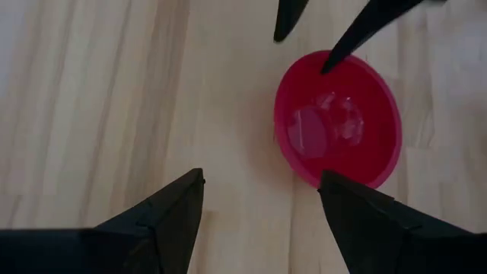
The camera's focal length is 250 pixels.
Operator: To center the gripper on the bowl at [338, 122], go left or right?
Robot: right
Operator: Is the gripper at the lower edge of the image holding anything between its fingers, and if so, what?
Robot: The gripper at the lower edge is not holding anything between its fingers.
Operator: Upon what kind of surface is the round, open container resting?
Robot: A light wooden surface
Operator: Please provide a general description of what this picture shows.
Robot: The picture shows a pinkish-red bowl on a light wooden surface, with dark gripper fingers at the lower edge and other dark pointed shapes at the upper edge.
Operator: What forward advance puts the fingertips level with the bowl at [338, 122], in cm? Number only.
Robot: 13.1
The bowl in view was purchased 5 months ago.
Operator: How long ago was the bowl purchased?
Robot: The bowl was purchased 5 months ago.
